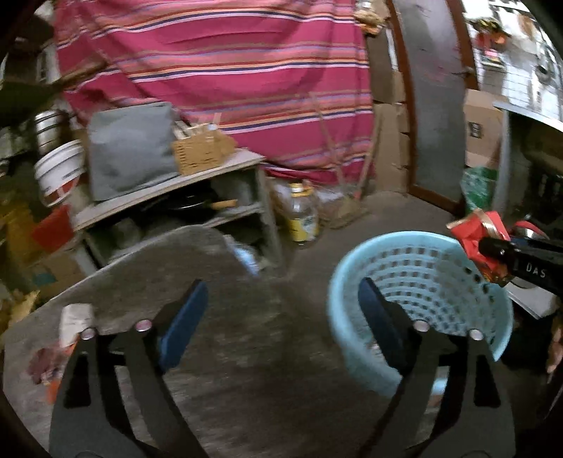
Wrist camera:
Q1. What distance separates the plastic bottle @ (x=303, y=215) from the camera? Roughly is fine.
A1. Depth: 110 centimetres.

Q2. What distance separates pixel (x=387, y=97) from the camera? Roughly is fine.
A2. Depth: 126 centimetres.

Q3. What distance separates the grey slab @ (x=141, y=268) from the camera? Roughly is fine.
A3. Depth: 35 centimetres.

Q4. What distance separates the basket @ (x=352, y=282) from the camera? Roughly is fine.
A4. Depth: 28 centimetres.

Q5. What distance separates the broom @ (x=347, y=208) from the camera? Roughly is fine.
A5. Depth: 133 centimetres.

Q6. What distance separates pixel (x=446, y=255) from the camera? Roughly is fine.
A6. Depth: 28 centimetres.

